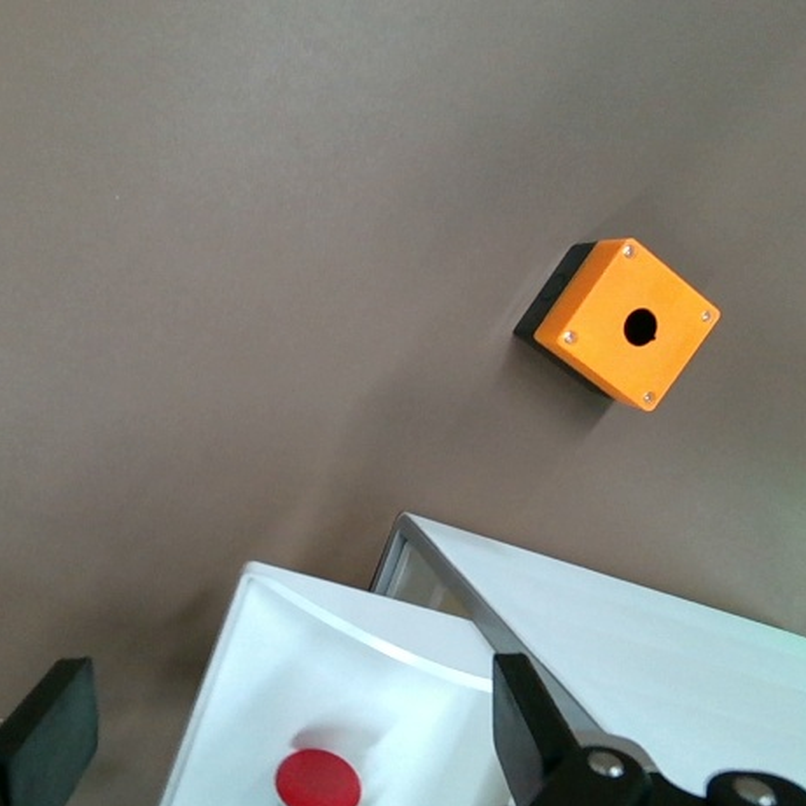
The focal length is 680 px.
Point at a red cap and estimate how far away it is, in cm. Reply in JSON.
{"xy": [319, 784], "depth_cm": 29.5}
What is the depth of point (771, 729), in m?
0.271
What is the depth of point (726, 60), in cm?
42.4
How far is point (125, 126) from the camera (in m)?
0.380
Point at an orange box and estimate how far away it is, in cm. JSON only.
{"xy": [618, 319], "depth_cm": 38.5}
